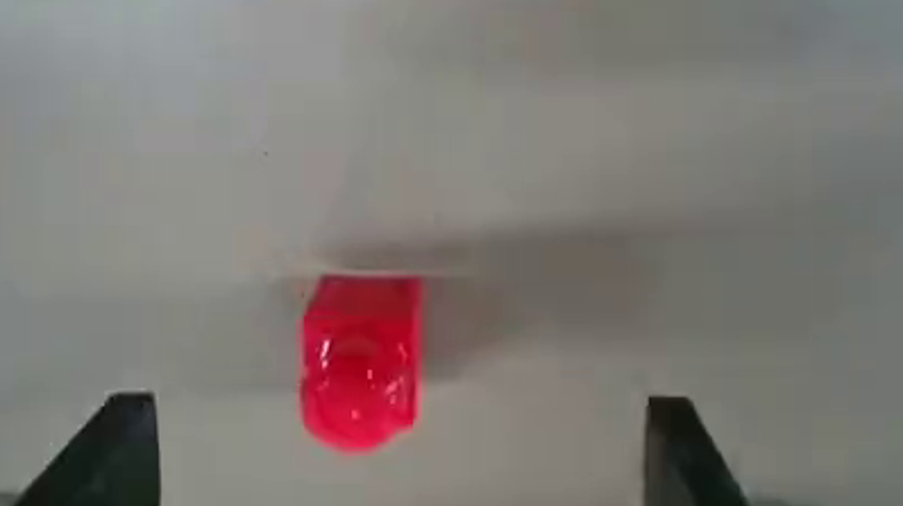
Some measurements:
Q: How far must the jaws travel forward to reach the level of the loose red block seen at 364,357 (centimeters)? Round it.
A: 7 centimeters.
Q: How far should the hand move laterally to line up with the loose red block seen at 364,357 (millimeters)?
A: Left by 16 millimeters.
